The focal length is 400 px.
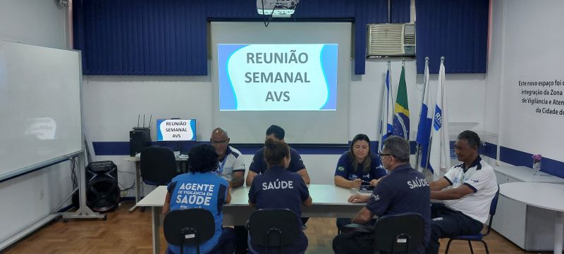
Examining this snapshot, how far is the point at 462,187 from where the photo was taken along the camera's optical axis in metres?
3.02

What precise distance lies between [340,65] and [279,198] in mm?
3177

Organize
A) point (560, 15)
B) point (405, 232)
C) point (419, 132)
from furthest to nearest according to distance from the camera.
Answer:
point (419, 132) > point (560, 15) > point (405, 232)

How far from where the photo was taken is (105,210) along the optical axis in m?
5.13

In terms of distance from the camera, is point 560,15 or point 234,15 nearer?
point 560,15

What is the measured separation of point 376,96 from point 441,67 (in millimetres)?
902

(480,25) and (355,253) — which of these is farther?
(480,25)

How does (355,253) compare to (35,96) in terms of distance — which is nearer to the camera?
(355,253)

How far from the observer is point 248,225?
2.61m

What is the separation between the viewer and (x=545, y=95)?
4160mm

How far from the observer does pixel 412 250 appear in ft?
8.38

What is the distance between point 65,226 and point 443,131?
469cm

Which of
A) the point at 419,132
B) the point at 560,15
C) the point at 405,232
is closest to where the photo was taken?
the point at 405,232

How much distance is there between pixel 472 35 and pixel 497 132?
4.41 feet

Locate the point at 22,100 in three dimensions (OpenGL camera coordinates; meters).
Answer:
(-2.60, 0.27, -4.02)

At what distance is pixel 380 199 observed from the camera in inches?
97.8

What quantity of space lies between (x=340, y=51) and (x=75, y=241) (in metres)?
3.91

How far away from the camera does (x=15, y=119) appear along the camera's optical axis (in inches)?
154

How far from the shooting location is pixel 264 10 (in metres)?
4.31

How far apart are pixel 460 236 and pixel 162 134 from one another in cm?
383

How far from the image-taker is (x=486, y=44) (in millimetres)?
5375

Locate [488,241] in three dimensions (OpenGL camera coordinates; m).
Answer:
(2.17, -1.21, -4.20)

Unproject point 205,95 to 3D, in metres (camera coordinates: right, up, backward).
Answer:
(-1.06, 0.44, -5.52)
